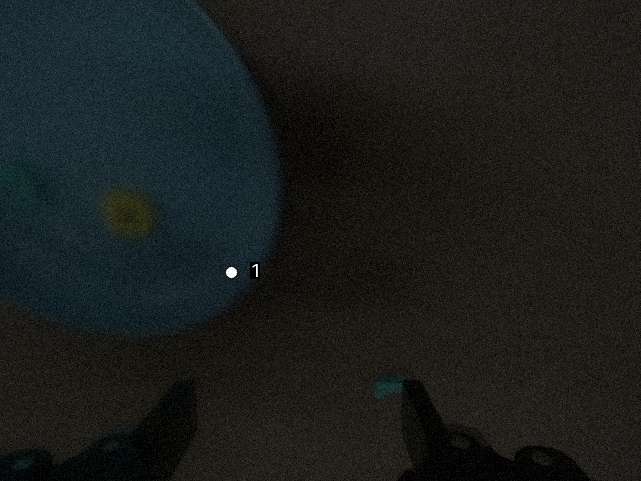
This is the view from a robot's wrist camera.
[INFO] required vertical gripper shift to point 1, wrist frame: Up by 4 cm
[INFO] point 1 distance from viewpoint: 22 cm
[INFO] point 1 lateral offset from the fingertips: Left by 4 cm
